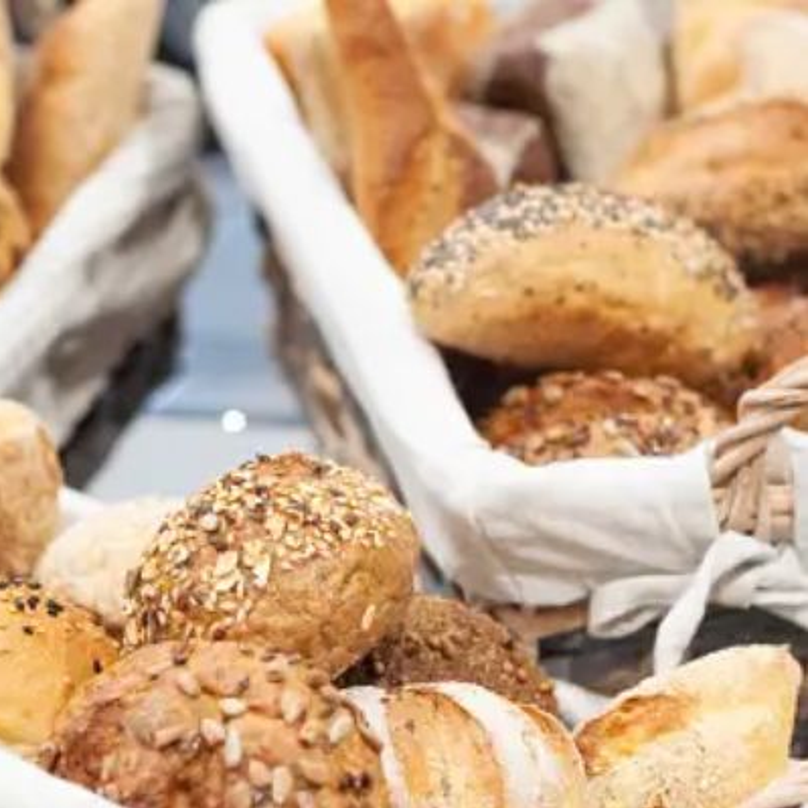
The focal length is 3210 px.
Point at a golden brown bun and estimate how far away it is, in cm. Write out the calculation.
Location: (584, 286)
Edge pixels: (418, 266), (750, 310)
Size in pixels = √((750 - 418)² + (310 - 266)²) = 335 px
Real size ≈ 11.6 cm
Distance from the camera = focal length × real size / size in pixels = 3210 × 11.6 / 335 = 111.2 cm
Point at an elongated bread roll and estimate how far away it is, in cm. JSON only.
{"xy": [470, 788], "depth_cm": 87.6}
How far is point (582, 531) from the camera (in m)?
1.021
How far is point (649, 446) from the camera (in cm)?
107.2
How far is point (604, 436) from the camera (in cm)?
107.8
